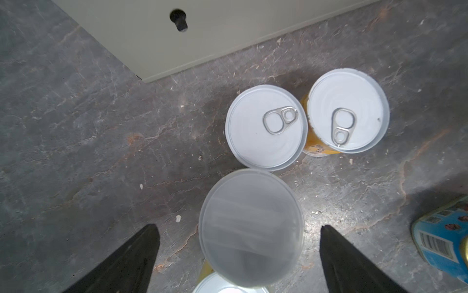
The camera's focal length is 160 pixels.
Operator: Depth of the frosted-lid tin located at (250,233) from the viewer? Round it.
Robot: 11 centimetres
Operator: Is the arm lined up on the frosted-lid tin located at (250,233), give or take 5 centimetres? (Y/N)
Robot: Y
